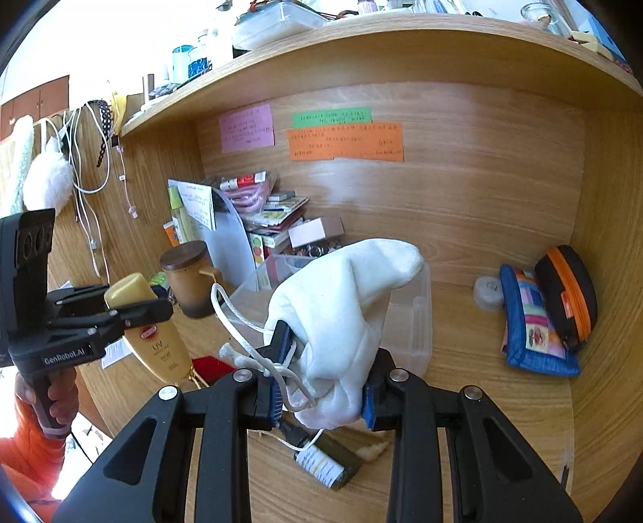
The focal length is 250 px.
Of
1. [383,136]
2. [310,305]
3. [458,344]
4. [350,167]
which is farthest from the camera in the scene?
[350,167]

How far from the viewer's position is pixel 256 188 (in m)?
0.42

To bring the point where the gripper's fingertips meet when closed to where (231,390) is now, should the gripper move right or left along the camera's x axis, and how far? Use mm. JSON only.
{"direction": "left", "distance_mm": 29}

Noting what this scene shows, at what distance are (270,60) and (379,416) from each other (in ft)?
0.85

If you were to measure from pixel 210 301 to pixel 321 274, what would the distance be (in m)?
0.36

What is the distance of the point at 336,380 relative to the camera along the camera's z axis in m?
0.08

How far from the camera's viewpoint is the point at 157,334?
0.17 m

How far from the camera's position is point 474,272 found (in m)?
0.38

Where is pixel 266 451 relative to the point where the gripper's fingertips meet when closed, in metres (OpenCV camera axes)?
(-0.055, 0.156, 0.075)

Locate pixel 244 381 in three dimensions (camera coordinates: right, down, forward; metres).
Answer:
(-0.024, 0.038, 0.074)

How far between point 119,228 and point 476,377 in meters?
0.65

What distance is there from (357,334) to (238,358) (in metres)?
0.05

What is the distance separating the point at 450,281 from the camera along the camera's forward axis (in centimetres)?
40.9

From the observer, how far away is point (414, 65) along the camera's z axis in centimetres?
19.9

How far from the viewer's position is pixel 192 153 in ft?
1.64

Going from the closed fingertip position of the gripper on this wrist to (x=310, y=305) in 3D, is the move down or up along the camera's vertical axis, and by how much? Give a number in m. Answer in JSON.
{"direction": "up", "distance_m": 0.023}

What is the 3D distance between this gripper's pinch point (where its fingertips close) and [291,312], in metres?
0.04

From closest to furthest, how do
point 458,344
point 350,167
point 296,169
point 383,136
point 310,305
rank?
point 310,305
point 458,344
point 383,136
point 350,167
point 296,169

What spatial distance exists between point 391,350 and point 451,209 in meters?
0.26

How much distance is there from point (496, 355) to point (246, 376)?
338 millimetres

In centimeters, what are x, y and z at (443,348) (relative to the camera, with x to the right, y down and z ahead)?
(17.0, 11.0, 29.5)

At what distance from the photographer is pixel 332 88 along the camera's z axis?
328 millimetres

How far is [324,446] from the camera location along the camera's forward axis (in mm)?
174

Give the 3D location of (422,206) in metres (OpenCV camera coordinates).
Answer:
(0.172, -0.099, 0.373)

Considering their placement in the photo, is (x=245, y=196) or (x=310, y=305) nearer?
(x=310, y=305)
